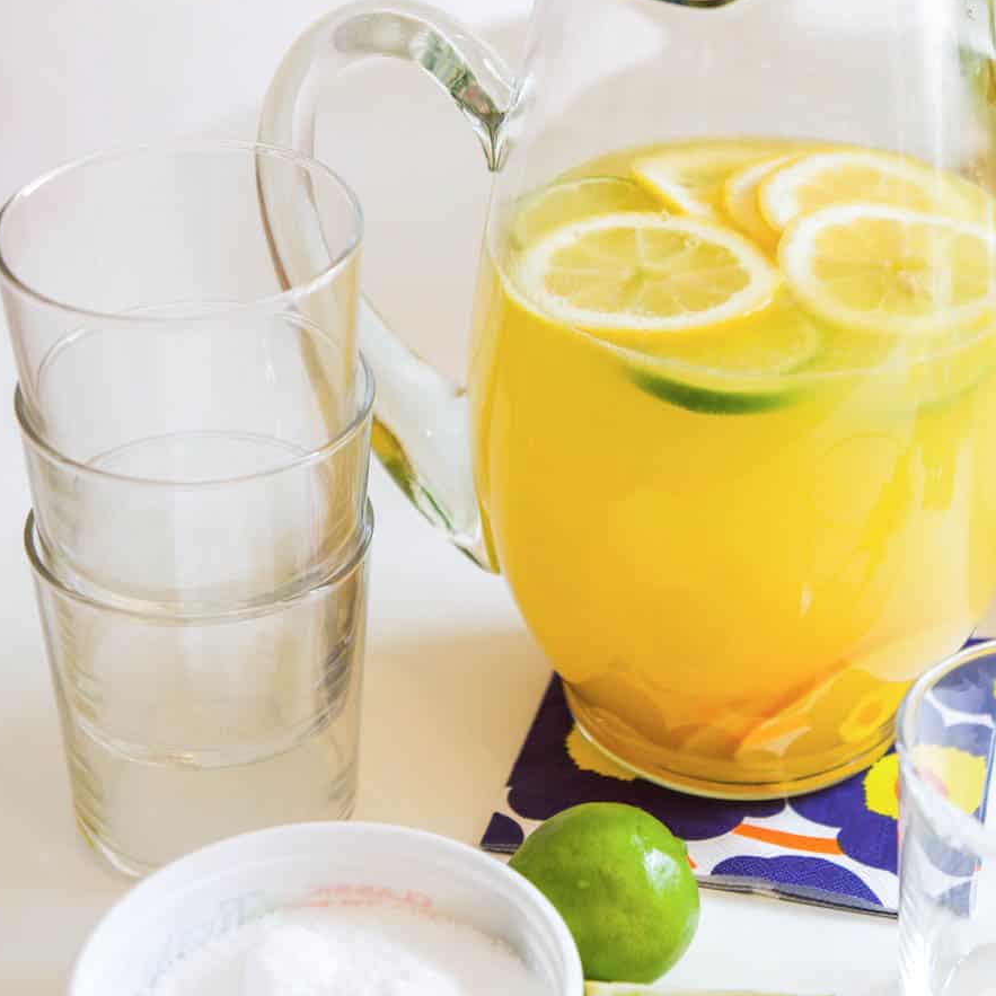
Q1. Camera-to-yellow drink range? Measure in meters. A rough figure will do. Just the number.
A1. 0.68

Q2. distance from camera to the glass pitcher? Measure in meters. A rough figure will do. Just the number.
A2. 0.69

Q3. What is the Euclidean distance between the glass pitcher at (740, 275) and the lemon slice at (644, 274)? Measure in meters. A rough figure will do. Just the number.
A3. 0.02

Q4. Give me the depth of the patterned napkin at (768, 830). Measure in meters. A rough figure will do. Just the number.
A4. 0.73

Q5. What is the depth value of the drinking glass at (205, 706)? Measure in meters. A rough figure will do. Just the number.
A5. 0.70

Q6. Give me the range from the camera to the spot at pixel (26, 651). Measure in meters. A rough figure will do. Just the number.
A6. 0.79

